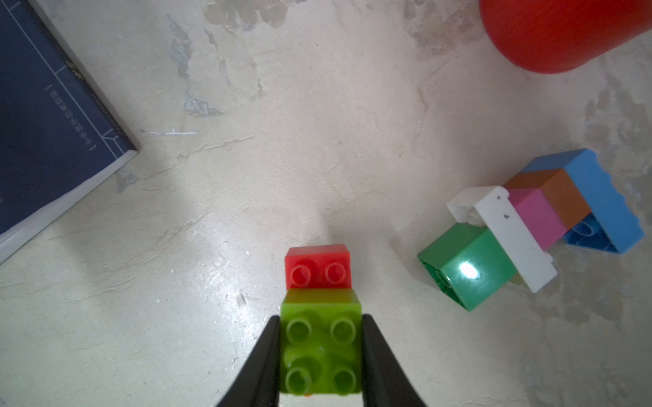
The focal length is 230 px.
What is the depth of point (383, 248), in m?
0.170
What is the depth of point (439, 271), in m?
0.153
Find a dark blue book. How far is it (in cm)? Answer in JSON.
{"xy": [64, 143], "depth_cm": 15.2}
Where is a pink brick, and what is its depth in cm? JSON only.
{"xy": [537, 214], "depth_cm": 13.9}
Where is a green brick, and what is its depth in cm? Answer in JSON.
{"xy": [469, 266], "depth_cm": 13.9}
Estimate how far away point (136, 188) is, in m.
0.164
